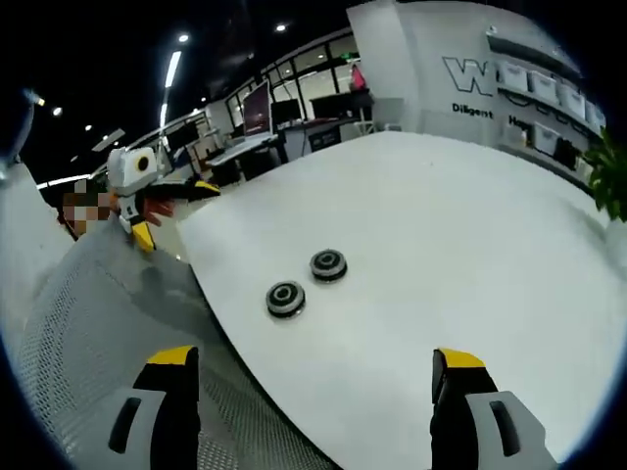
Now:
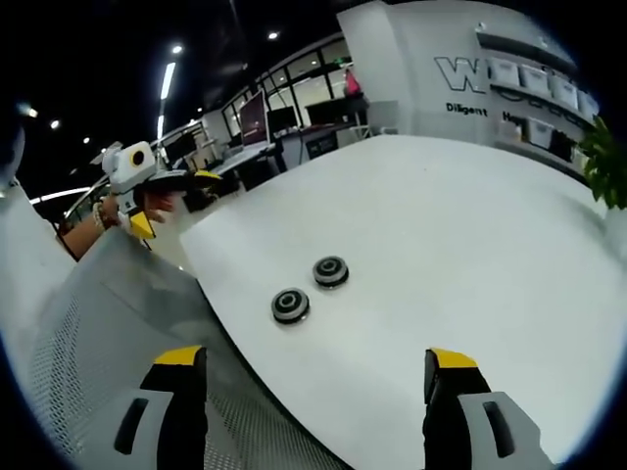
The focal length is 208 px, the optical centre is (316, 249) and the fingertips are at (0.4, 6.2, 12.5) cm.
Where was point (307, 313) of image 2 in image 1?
[303, 307]
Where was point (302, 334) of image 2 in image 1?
[297, 328]
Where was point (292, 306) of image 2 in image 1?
[287, 300]
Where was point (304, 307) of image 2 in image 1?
[299, 301]
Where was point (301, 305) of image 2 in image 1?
[296, 299]
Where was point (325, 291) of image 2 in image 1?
[322, 285]
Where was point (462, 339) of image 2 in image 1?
[461, 338]
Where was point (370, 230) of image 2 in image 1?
[371, 225]
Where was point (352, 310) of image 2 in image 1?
[349, 307]
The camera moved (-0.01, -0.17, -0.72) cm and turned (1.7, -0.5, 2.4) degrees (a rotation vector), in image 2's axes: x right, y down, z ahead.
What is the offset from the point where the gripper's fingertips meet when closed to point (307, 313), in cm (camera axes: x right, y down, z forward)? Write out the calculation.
In image 1: (303, 307)
Lens distortion: small
With the camera's turn undone = (303, 307) rotated by (-1.7, 0.5, -2.4) degrees = (307, 314)
Disparity in y = 314 − 313 = 1 px, too small to triangulate
Depth by eye ≈ 22.5 cm
Right of the camera ≈ -0.9 cm
Down from the camera ≈ 7.2 cm
Offset = (right, down, depth) − fingertips = (-0.9, 7.2, 22.5) − (0.4, 6.2, 12.5) = (-1.3, 1.0, 10.0) cm
Would closing now pinch that exact spot? no
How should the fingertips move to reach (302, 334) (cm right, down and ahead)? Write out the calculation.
In image 1: (297, 328)
Lens distortion: small
With the camera's turn undone = (297, 328) rotated by (-1.7, 0.5, -2.4) degrees = (302, 336)
Disparity in y = 336 − 334 = 2 px, too small to triangulate
Depth by eye ≈ 20.5 cm
Right of the camera ≈ -1.5 cm
Down from the camera ≈ 9.0 cm
Offset = (right, down, depth) − fingertips = (-1.5, 9.0, 20.5) − (0.4, 6.2, 12.5) = (-1.9, 2.8, 8.0) cm
Would closing now pinch that exact spot? no
